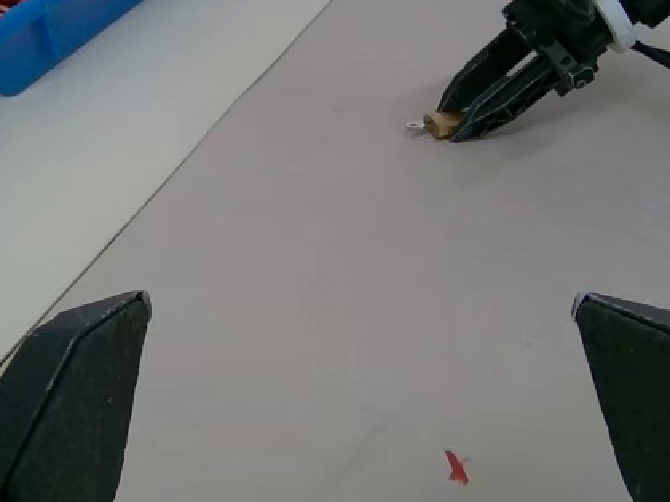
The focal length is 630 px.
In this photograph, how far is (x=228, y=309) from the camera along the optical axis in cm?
31.8

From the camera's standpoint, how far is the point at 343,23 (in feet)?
1.78

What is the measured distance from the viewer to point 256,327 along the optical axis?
30.9 centimetres

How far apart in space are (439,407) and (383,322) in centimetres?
5.3

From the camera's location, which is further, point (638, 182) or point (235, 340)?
point (638, 182)

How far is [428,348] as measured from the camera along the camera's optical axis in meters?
0.30

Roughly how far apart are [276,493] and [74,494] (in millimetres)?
193

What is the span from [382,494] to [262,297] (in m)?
0.12

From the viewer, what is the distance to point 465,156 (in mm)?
403

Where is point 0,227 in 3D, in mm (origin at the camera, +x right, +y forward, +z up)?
(-200, 365, 14)

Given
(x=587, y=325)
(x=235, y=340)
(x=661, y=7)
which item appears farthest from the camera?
(x=661, y=7)

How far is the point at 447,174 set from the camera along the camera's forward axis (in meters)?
0.39

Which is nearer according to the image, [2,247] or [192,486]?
[192,486]

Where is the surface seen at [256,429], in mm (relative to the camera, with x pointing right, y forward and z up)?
(-35, 269, -78)

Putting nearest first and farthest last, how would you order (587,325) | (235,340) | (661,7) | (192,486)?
(587,325) < (192,486) < (235,340) < (661,7)

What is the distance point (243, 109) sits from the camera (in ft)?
1.48

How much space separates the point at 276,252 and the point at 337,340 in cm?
6.9

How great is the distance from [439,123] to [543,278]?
134 millimetres

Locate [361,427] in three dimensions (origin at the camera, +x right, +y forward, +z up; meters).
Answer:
(0.011, 0.269, -0.077)

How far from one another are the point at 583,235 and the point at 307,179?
0.16 meters

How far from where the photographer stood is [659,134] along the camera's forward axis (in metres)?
0.41

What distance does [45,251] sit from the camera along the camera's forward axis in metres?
0.35
